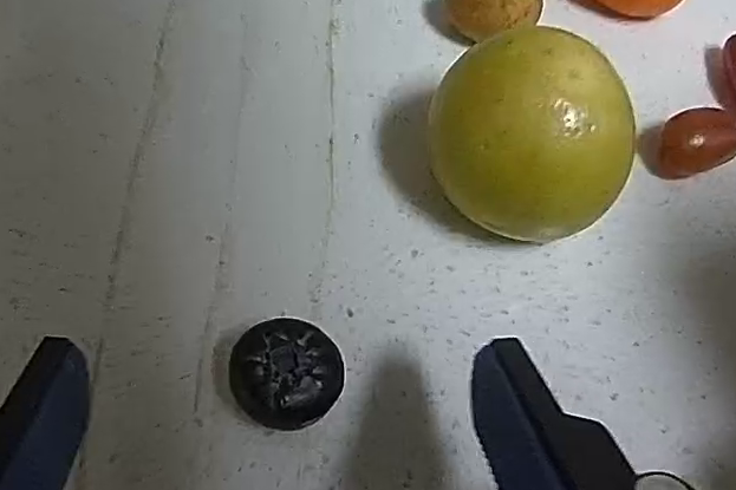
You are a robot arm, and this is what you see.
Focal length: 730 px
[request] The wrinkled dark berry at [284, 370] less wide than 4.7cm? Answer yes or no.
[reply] yes
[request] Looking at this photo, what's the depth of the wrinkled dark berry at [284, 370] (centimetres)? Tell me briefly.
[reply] Close to 13.6cm.
